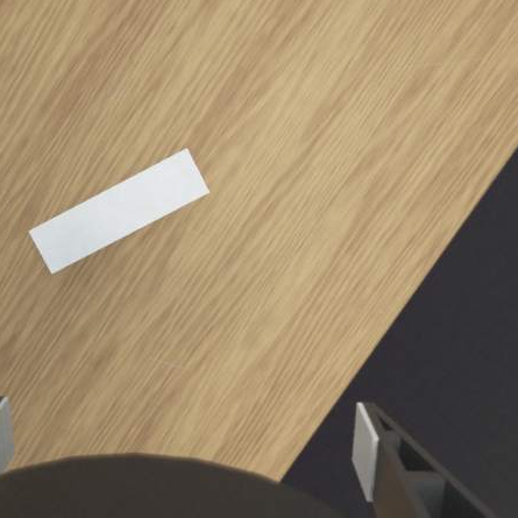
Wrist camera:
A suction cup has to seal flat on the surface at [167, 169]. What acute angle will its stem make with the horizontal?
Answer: 90 deg
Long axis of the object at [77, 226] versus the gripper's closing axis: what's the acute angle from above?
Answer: 28 deg
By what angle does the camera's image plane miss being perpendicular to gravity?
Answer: 8 deg
